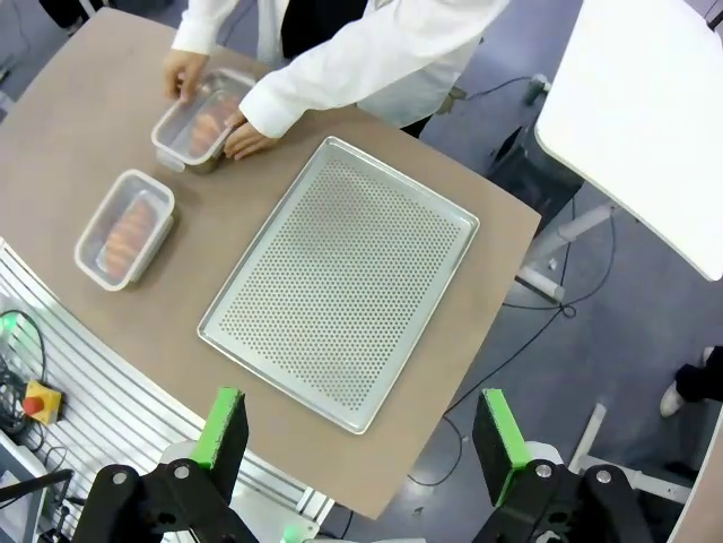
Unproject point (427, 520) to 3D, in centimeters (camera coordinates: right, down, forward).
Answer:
(25.9, 95.5, 142.3)

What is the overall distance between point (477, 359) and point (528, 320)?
0.27 m

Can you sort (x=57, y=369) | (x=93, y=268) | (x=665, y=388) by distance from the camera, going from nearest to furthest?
(x=93, y=268) → (x=57, y=369) → (x=665, y=388)

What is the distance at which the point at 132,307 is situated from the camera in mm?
622

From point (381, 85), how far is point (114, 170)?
521mm

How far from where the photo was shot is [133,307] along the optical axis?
2.041 feet

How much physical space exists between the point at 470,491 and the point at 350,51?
1.56 meters

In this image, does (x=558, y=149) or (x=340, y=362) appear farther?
(x=558, y=149)

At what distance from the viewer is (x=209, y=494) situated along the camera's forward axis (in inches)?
3.27

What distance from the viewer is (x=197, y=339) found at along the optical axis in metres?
0.62

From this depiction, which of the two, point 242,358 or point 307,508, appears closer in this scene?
point 242,358

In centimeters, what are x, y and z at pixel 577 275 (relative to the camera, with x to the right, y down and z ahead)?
(94.0, -2.0, 162.5)

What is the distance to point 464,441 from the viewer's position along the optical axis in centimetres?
149.0

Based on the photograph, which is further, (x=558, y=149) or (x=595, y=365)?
(x=595, y=365)

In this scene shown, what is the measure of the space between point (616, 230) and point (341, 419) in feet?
5.57

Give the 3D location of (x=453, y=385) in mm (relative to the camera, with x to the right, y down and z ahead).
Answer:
(146, 168, 631)

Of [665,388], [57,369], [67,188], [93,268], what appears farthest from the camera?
[665,388]

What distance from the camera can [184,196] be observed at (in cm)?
66.5

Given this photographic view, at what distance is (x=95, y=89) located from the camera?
2.291 ft

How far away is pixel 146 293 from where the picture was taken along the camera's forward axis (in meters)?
0.63

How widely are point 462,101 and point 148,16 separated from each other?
1842 millimetres

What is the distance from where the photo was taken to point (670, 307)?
1.63m

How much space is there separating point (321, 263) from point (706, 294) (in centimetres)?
217.0
